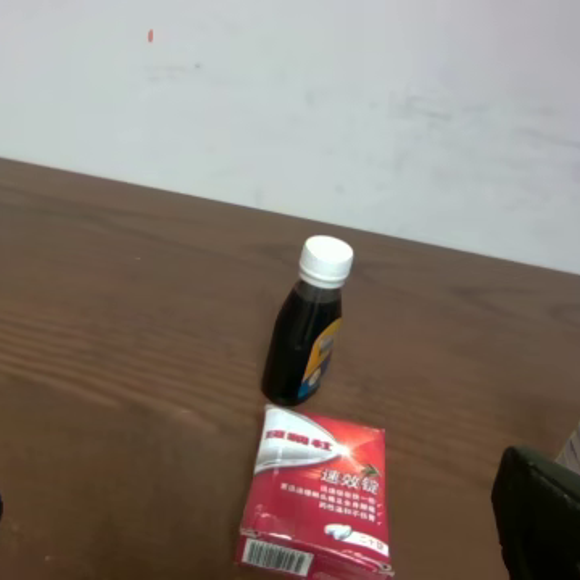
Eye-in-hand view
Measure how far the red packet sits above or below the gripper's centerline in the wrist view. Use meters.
Down by 0.128 m
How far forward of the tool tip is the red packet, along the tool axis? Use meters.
0.096 m
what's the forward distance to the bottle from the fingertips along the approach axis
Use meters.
0.209 m
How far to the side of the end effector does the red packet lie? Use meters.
Right by 0.037 m
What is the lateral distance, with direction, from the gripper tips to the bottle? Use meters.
Right by 0.044 m
